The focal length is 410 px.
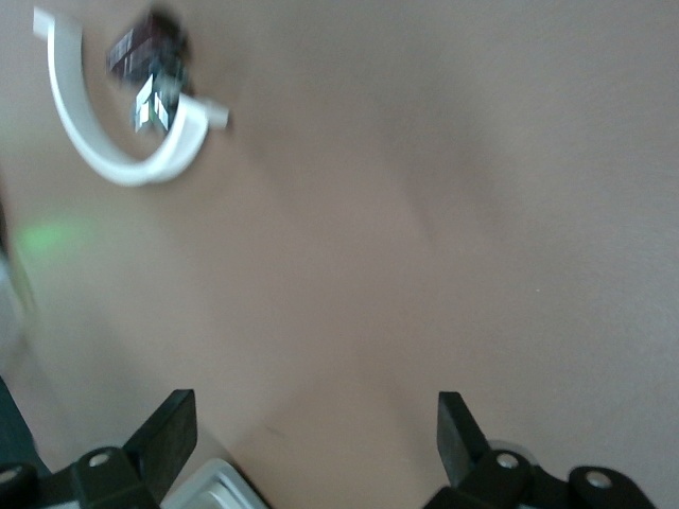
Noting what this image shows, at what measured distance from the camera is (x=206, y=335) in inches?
14.59

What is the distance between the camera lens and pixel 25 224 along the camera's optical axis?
463 millimetres

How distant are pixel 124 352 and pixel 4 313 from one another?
24.6 centimetres

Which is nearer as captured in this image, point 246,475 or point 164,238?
point 164,238

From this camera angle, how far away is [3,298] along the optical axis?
0.538 m

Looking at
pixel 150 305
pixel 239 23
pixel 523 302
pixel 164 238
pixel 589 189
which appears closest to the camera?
pixel 589 189

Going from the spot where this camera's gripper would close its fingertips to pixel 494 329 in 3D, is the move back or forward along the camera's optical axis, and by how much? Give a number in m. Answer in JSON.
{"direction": "forward", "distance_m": 0.084}

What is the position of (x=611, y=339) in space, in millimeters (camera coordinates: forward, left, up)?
(220, -145, -44)

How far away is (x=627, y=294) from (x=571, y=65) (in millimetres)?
118

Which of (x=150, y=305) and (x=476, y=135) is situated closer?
(x=476, y=135)

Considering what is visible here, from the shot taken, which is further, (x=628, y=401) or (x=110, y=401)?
(x=110, y=401)

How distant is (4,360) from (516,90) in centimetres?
72.7

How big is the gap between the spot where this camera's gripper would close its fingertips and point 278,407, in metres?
0.205

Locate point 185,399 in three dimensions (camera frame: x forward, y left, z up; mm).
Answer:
(140, 54, -48)

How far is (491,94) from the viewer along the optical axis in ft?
0.704

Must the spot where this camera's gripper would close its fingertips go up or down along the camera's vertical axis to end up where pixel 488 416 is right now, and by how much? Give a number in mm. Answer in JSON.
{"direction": "down", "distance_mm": 40}

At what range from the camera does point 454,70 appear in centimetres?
21.9

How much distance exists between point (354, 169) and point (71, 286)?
14.75 inches

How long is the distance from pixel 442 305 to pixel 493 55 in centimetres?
14.4

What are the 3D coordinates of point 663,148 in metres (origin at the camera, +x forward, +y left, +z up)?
(0.188, -0.148, 0.051)

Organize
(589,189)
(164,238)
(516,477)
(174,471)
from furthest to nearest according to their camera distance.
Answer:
1. (164,238)
2. (589,189)
3. (174,471)
4. (516,477)

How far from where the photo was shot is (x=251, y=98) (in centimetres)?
28.1

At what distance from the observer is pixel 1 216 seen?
484mm

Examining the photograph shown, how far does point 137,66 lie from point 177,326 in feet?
0.730

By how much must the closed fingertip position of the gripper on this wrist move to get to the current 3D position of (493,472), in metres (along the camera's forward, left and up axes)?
(-0.064, -0.048, 0.010)

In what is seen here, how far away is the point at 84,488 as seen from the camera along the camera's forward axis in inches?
3.69

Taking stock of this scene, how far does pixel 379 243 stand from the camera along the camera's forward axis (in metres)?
0.267
